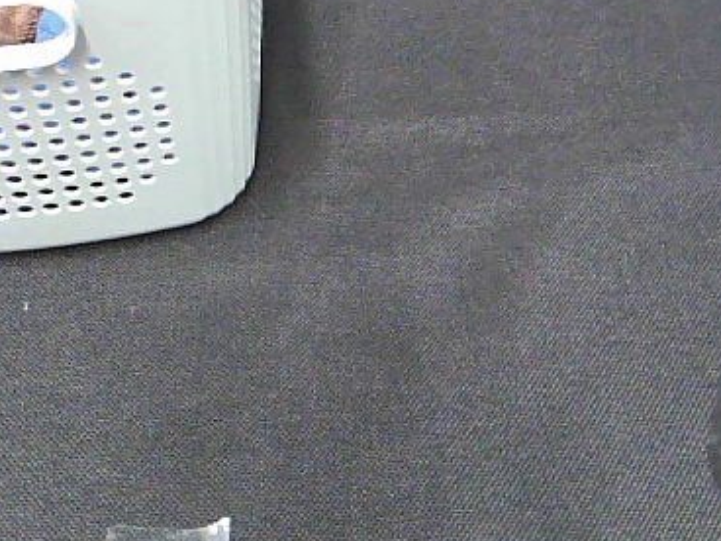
What's the distance between the gripper's fingertips and the grey basket near 173,61? Use millimetres. Leave out the unit.

247

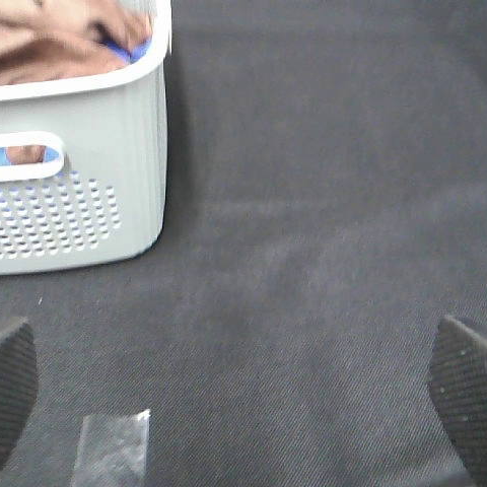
What's the distance between the gripper's fingertips and the grey perforated basket near 45,213? Use millimetres. Leave out the unit.

274

